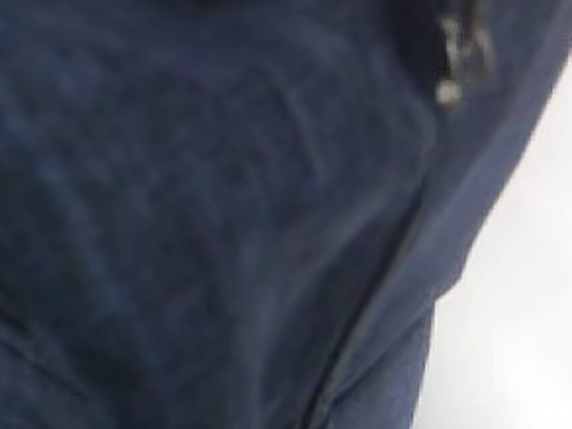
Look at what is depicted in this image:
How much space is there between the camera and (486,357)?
0.960ft

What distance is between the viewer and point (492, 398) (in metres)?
0.284

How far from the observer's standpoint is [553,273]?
31.7cm

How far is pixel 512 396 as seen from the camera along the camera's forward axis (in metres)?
0.285

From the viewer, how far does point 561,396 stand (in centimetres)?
28.9

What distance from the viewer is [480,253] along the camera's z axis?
0.317 meters

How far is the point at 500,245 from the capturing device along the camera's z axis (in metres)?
0.320

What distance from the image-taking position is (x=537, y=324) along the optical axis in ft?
0.996
